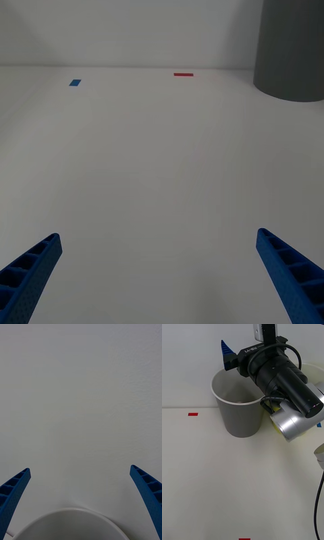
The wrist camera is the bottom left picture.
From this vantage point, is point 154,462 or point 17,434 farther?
point 17,434

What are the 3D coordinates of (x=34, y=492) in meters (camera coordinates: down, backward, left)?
(0.145, -0.319, 0.109)

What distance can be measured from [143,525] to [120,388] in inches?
9.10

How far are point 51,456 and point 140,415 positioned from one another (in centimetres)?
18.3

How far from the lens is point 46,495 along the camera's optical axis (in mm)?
303

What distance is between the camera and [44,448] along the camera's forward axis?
277 millimetres

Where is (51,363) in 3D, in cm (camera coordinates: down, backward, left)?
(-12.3, -23.4, 5.1)

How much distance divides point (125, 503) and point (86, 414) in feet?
0.551

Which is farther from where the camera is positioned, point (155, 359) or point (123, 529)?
point (123, 529)

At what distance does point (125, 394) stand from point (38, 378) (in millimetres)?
164

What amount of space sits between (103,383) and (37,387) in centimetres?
12.9

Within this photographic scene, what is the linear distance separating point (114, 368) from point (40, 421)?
0.167 metres

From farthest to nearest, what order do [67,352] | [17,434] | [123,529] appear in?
1. [17,434]
2. [123,529]
3. [67,352]

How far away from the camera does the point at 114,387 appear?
197 millimetres

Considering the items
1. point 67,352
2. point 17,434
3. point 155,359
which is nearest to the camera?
point 155,359

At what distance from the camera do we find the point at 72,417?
0.234 m

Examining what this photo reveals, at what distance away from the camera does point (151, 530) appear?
0.220 m

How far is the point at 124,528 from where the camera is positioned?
240 mm

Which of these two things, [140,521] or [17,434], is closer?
[140,521]

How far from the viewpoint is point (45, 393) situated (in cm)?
25.0

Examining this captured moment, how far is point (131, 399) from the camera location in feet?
0.626

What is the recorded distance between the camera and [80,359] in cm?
21.0

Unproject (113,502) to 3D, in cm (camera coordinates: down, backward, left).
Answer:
(12.5, -23.7, -6.0)
